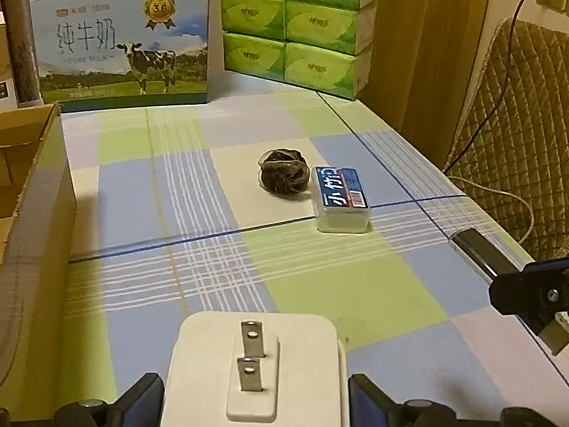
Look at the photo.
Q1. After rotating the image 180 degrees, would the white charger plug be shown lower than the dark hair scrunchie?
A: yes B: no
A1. B

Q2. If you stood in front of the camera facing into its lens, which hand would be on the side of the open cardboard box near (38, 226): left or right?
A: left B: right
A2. B

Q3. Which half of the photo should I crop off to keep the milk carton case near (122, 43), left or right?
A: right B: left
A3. A

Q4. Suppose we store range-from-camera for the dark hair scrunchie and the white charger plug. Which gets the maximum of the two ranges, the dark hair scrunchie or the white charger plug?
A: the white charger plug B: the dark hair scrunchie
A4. B

